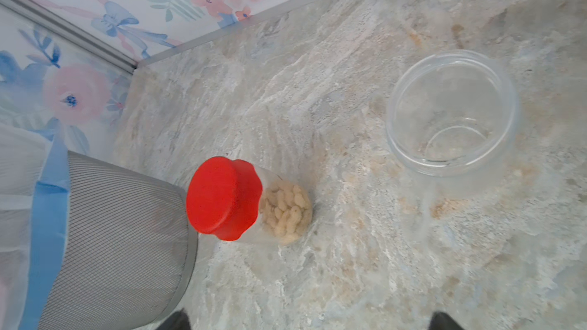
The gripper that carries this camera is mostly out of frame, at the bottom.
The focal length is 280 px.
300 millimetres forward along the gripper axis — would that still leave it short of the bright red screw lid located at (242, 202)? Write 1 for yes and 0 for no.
0
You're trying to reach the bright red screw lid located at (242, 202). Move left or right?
left
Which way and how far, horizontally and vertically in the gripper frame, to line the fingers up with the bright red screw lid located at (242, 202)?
left 61 millimetres, down 40 millimetres
